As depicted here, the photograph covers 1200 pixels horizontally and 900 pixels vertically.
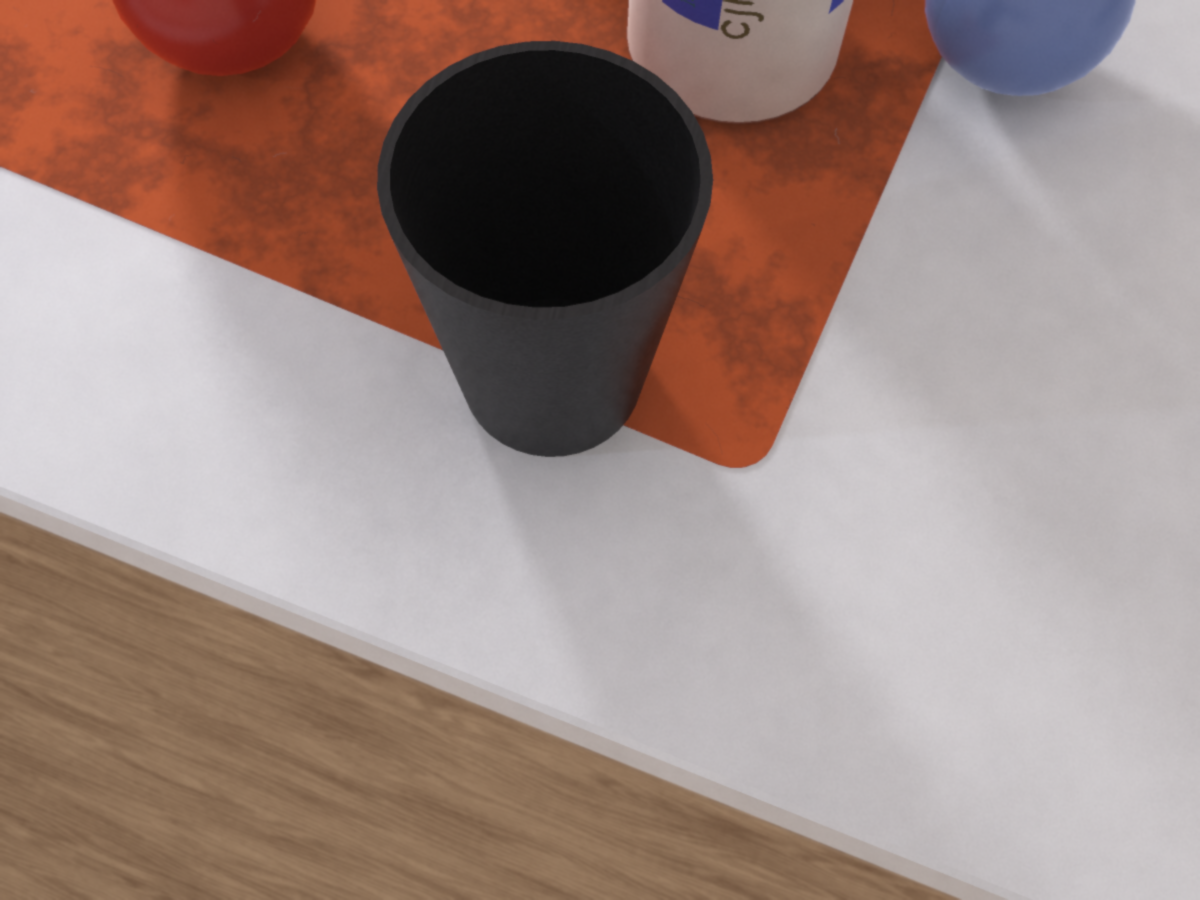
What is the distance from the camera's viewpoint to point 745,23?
39.8 cm

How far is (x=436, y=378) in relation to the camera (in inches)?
15.97

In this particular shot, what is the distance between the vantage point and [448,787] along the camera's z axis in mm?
1270

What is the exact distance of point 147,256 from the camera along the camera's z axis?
0.422m

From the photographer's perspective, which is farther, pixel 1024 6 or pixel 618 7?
pixel 618 7

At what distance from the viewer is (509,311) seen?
0.966ft

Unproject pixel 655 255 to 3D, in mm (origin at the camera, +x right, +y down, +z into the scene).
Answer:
(15, -54, 361)

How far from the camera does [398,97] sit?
448 mm

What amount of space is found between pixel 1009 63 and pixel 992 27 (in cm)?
1.4

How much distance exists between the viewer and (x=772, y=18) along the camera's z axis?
39.6 cm

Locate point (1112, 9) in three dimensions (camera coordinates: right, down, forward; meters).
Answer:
(0.159, -0.137, 0.405)

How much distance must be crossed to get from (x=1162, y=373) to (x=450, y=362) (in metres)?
0.225

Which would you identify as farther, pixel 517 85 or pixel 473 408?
pixel 473 408

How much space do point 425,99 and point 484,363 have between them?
0.066 meters

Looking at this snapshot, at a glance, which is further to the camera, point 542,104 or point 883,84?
point 883,84

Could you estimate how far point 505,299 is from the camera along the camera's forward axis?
0.405 meters

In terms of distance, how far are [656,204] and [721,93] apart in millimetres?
98
